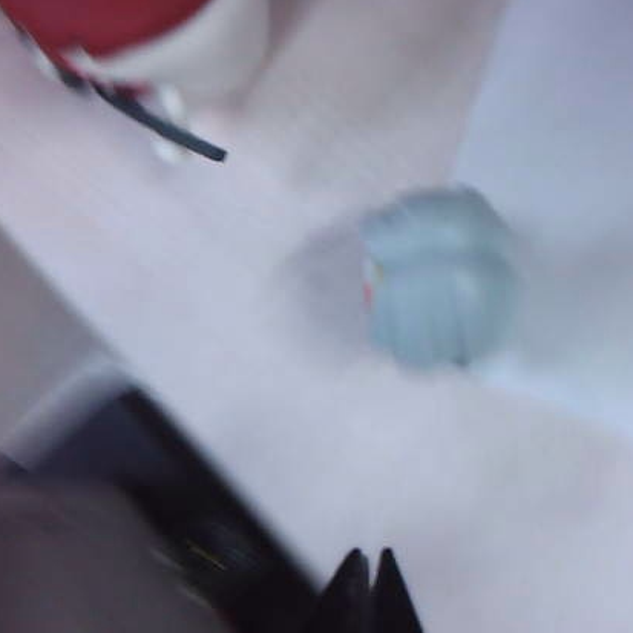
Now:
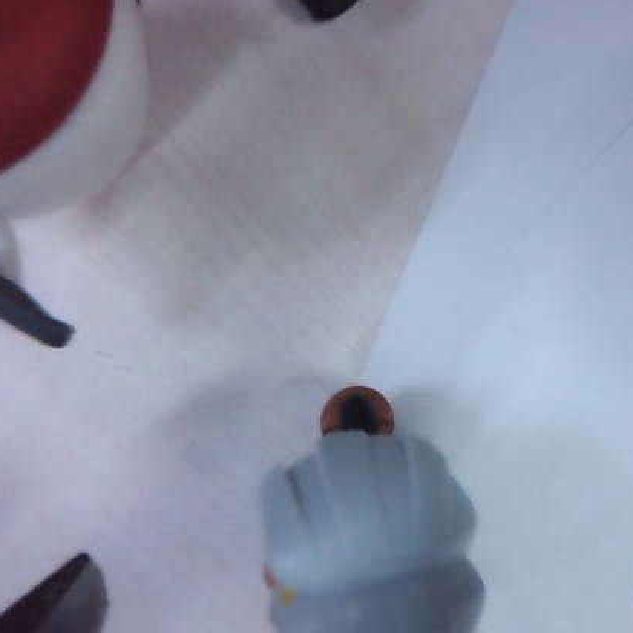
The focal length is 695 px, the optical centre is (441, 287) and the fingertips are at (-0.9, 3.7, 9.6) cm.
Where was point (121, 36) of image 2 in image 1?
out of view
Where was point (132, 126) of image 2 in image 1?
[258, 29]
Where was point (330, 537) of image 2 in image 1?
[407, 232]
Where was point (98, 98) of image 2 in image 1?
out of view
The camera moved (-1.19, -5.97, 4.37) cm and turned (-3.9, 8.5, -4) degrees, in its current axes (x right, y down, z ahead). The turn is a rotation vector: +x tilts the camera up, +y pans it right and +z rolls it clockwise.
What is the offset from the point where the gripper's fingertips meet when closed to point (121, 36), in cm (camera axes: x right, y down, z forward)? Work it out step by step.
Same point in image 1: out of view, so can't triangulate
Depth ≈ 11.8 cm
Right of the camera = (x - centre x) · depth / focal length = (121 - 441) · 11.8 / 695 = -5.4 cm
Down from the camera = (y - centre y) · depth / focal length = (36 - 287) · 11.8 / 695 = -4.3 cm
From the fingertips = (right, down, depth) - fingertips = (-5.4, -4.3, 11.8) - (-0.9, 3.7, 9.6) = (-4.5, -8.0, 2.2) cm
Would closing now pinch that exact spot? no
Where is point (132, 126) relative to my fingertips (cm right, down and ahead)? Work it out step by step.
Same point in image 1: (258, 29)
Lens distortion: small
Without the rotation = (258, 29) rotated by (3.9, -8.5, 4) degrees = (157, -58)
Disparity in y = -58 - 126 = -184 px
Pixels from centre = -58 - 287 = -345 px
Depth = (focal length · move down - pixels from centre · move ahead) / disparity = (695 · (-5.97) - (-345) · 4.37) / (-184) = (-4149.15 - (-1507.65)) / (-184) = -2641.5 / (-184) = 14.4 cm
Right of the camera = (x - centre x) · depth / focal length = (132 - 441) · 14.4 / 695 = -6.4 cm
Down from the camera = (y - centre y) · depth / focal length = (126 - 287) · 14.4 / 695 = -3.3 cm
From the fingertips = (right, down, depth) - fingertips = (-6.4, -3.3, 14.4) - (-0.9, 3.7, 9.6) = (-5.5, -7.0, 4.8) cm
Would closing now pinch that exact spot? no
